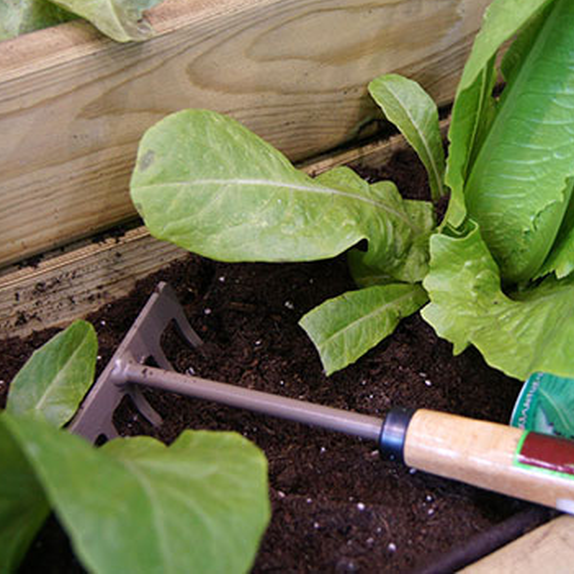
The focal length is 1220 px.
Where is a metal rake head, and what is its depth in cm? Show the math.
Location: (128, 354)
Opposite edges: (87, 439), (177, 298)
Span in pixels = √((177 - 87)² + (439 - 298)²) = 167 px
Real span ≈ 6.8 cm
Distance from the camera = focal length · real span / span in pixels = 1220 · 6.8 / 167 = 49.7 cm
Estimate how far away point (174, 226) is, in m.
0.454
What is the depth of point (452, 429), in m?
0.425
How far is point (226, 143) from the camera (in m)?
0.471
